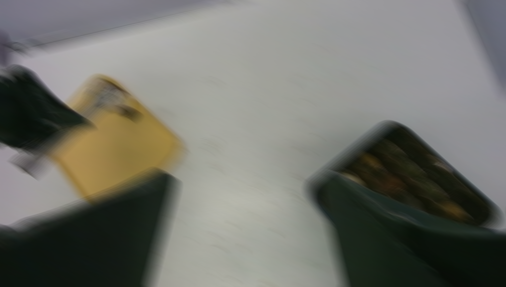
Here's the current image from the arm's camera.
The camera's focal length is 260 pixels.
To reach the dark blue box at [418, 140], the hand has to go right.
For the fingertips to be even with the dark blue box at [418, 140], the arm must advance 16.8 cm.
